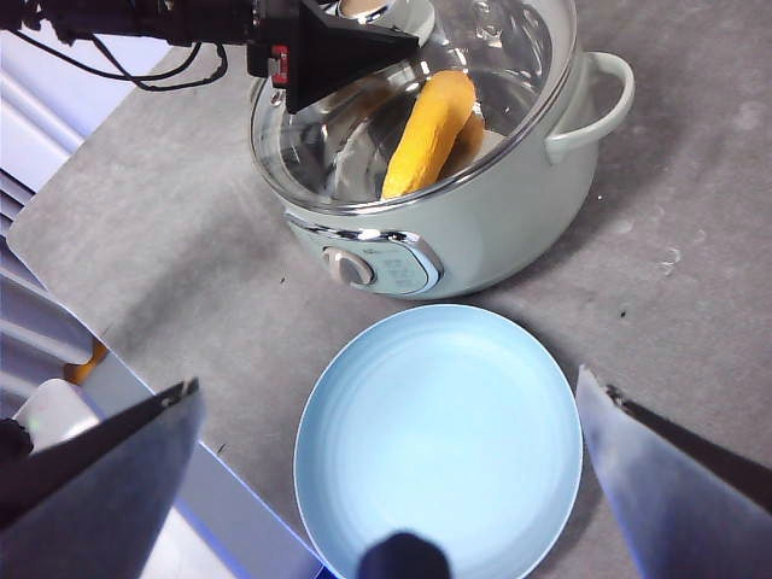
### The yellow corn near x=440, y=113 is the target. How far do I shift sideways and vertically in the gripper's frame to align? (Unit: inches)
Shift 1.4 in right and 1.8 in up.

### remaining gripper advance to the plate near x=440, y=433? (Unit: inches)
8.0 in or so.

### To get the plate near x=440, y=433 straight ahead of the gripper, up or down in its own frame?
Shift down.

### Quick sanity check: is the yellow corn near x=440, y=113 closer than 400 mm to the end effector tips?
Yep

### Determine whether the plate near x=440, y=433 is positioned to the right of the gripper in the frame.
Yep

